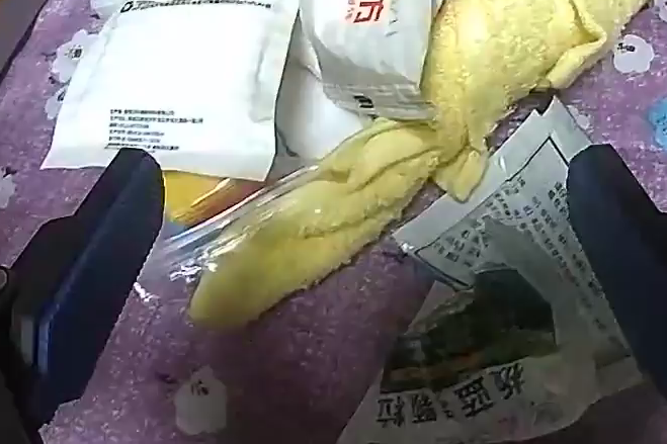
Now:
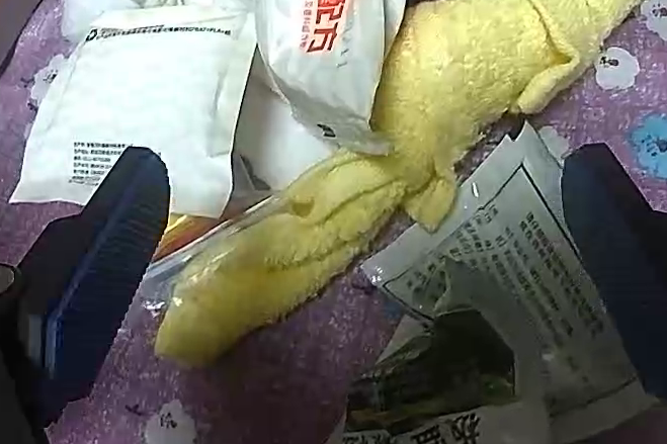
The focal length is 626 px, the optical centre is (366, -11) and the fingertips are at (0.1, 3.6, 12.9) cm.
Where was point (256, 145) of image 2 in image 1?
[289, 118]
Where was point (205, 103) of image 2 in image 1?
[248, 71]
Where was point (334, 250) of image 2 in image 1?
[371, 216]
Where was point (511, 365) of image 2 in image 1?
[550, 319]
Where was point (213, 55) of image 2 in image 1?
[254, 26]
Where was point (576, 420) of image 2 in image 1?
[612, 373]
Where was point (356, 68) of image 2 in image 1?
[405, 37]
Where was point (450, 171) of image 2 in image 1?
[482, 143]
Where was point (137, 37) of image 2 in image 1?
[174, 9]
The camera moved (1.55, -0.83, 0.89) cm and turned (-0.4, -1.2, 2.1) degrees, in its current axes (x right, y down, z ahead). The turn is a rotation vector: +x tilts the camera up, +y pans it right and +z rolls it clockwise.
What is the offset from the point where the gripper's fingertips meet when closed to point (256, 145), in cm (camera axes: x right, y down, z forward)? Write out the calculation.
Same point in image 1: (289, 118)
Lens distortion: small
Without the rotation = (289, 118) rotated by (0.4, 1.2, -2.1) degrees = (307, 116)
Disparity in x = 307 - 256 = 51 px
Pixels from centre = 307 - 366 = -59 px
Depth = (focal length * move right - pixels from centre * move ahead) / disparity = (626 * 1.55 - (-59) * 0.89) / 51 = (970.3 - (-52.51)) / 51 = 1022.81 / 51 = 20.1 cm
Right of the camera ≈ -3.6 cm
Down from the camera ≈ 5.2 cm
From the fingertips = (right, down, depth) - fingertips = (-3.6, 5.2, 20.1) - (0.1, 3.6, 12.9) = (-3.7, 1.6, 7.2) cm
Is that point where the fingertips would close? no
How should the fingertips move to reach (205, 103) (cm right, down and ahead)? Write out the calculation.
Same point in image 1: (248, 71)
Lens distortion: small
Without the rotation = (248, 71) rotated by (0.4, 1.2, -2.1) degrees = (265, 70)
Disparity in x = 265 - 205 = 60 px
Pixels from centre = 265 - 366 = -101 px
Depth = (focal length * move right - pixels from centre * move ahead) / disparity = (626 * 1.55 - (-101) * 0.89) / 60 = (970.3 - (-89.89)) / 60 = 1060.19 / 60 = 17.7 cm
Right of the camera ≈ -4.7 cm
Down from the camera ≈ 3.4 cm
From the fingertips = (right, down, depth) - fingertips = (-4.7, 3.4, 17.7) - (0.1, 3.6, 12.9) = (-4.8, -0.2, 4.8) cm
Is that point where the fingertips would close? no
